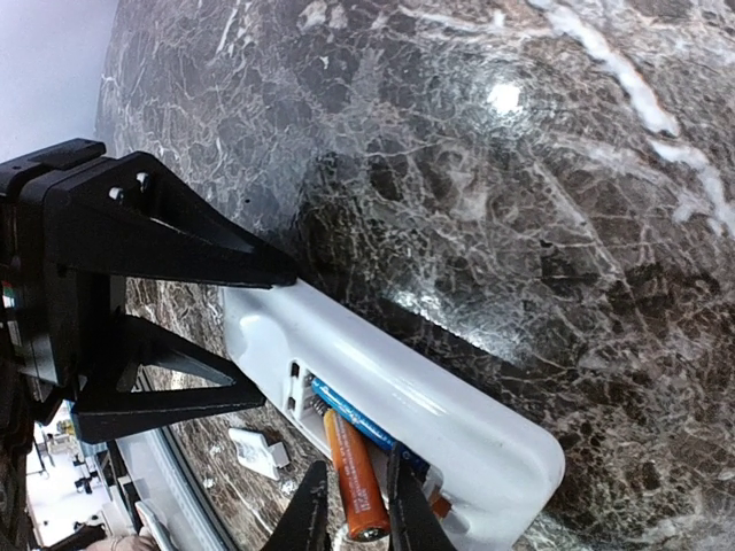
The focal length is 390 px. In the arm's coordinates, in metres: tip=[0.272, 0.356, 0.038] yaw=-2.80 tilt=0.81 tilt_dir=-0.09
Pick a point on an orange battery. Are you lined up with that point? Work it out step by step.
Orange battery: at (354, 482)
Spot straight below the gripper: (357, 475)
Error right in the picture: about 0.001 m
Error up in the picture: about 0.000 m
Picture right, in the arm's axes = (cos(yaw), sin(yaw)) = (cos(-2.80), sin(-2.80)) = (-0.942, -0.335)
Picture up, in the arm's axes = (-sin(yaw), cos(yaw)) = (0.335, -0.942)
Move = error right * picture right + error up * picture up = 0.001 * (-0.942, -0.335) + 0.000 * (0.335, -0.942) = (-0.001, 0.000) m
Target = tip + move = (0.272, 0.356) + (-0.001, 0.000) = (0.271, 0.356) m
Length of the move = sqrt((-0.001)^2 + 0.000^2) = 0.001 m
Lined up (within 0.02 m)? 0.001 < 0.02, so yes
